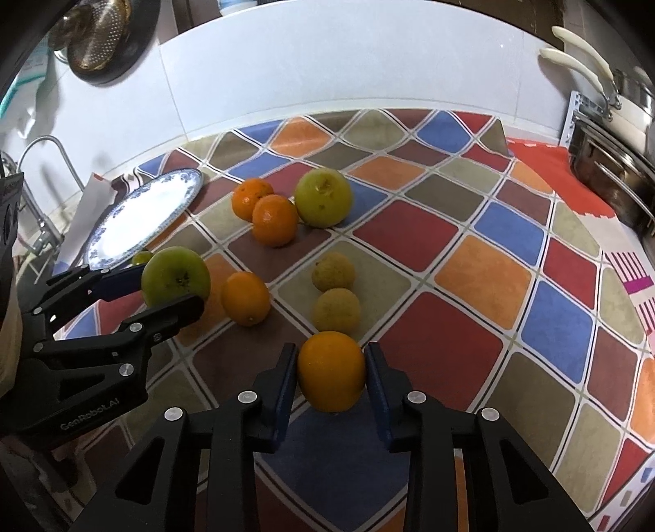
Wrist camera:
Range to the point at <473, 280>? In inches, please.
roughly 6.4 in
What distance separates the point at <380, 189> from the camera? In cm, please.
roughly 23.9 cm
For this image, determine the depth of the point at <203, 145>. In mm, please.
roughly 324 mm
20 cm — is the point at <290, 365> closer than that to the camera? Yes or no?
yes
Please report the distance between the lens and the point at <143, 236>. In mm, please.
roughly 238 mm
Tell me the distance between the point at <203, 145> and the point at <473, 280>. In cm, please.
roughly 41.0 cm
